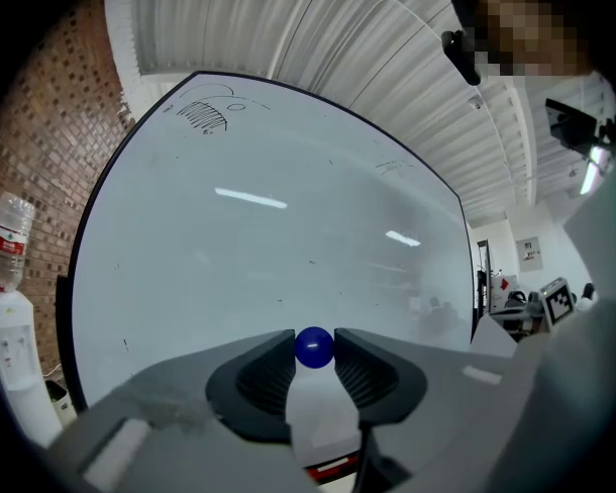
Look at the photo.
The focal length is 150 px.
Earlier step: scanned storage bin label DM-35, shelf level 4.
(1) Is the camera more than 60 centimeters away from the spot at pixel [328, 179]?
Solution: No.
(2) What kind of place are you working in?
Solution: I'm in an indoor room with a brick-patterned wall on one side and a white ribbed ceiling overhead.
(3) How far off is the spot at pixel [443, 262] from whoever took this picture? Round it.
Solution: 39 centimeters.
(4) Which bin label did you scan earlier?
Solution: DM-35
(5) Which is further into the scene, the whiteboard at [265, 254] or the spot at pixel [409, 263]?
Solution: The spot at pixel [409, 263].
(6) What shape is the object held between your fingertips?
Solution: It is round, like a ball.
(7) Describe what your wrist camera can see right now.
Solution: My gripper's dark fingertips are closed around a small blue ball, with a large dark-edged whiteboard filling most of the view behind it. A brick-patterned wall and a bottle are on the left, and a white ribbed ceiling is above. On the right there is a black-and-white square marker and some other equipment.
